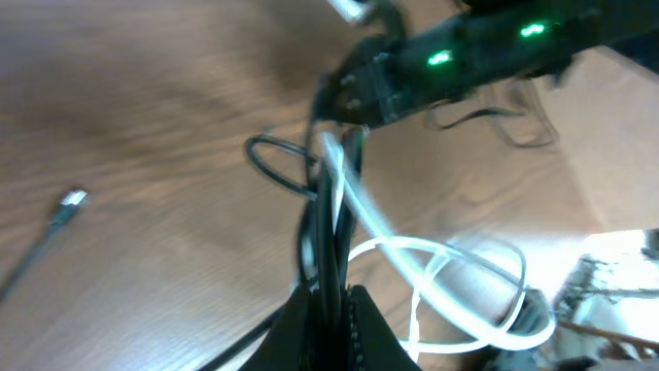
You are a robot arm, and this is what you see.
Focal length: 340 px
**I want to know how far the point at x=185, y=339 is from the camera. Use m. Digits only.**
0.299

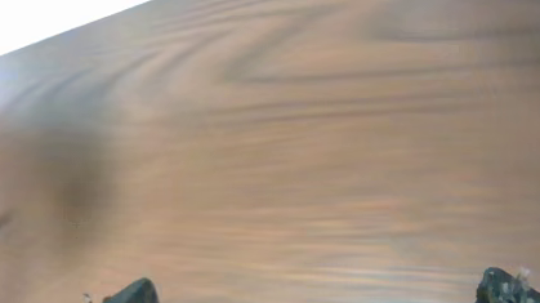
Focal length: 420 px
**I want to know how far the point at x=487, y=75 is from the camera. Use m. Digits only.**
0.247

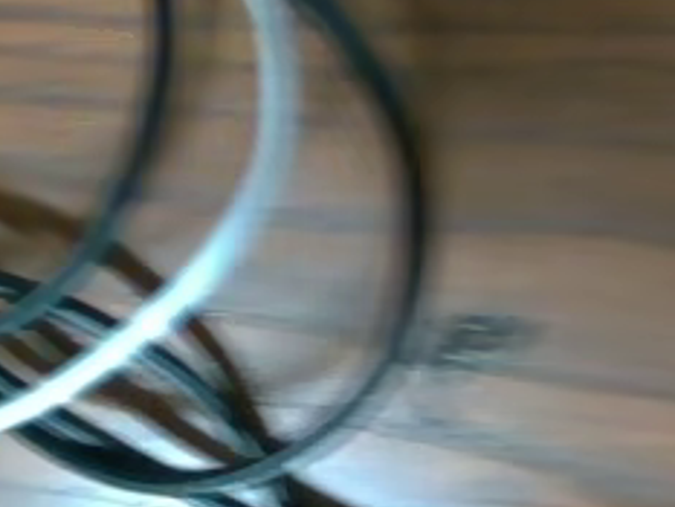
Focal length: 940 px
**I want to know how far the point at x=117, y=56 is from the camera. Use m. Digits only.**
0.159

